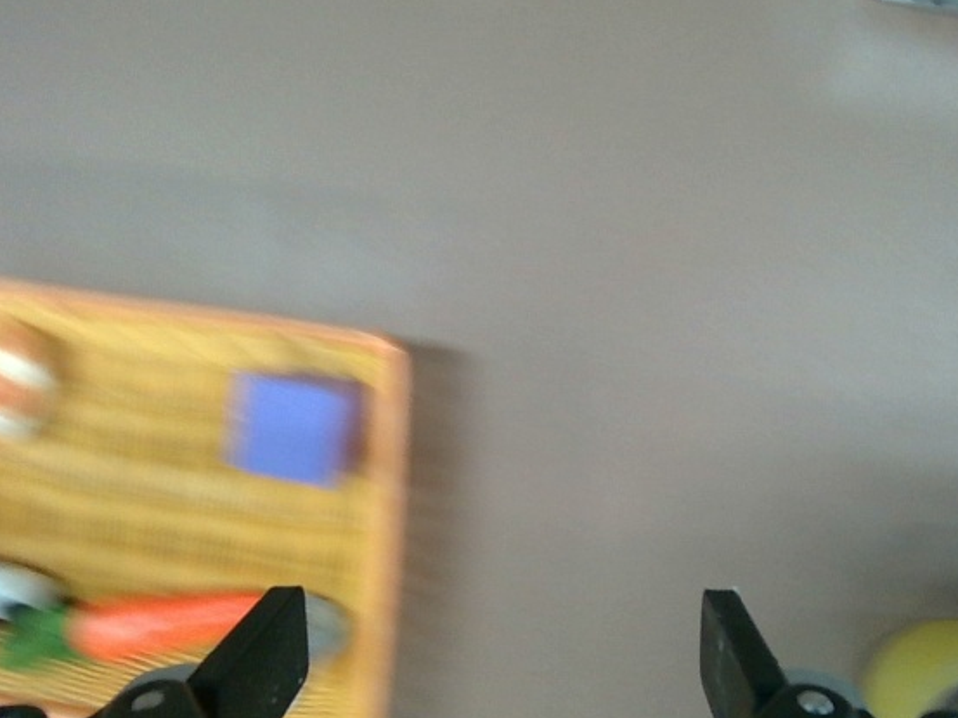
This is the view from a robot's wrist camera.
1. With pixel x growing to the right, is the x of the carrot minus the x of the purple block @ [295, 424] positive or negative?
Negative.
2. A bar sliding in from the left side of the image would reach which one last, the carrot or the purple block @ [295, 424]?
The purple block.
3. Would the part of the orange-yellow woven tray @ [122, 502] survive a crop that discards the left half of the image?
No.
4. Suppose the image is rotated 180 degrees. Which of the purple block @ [295, 424] or the carrot would end up nearer the bottom edge?
The purple block.
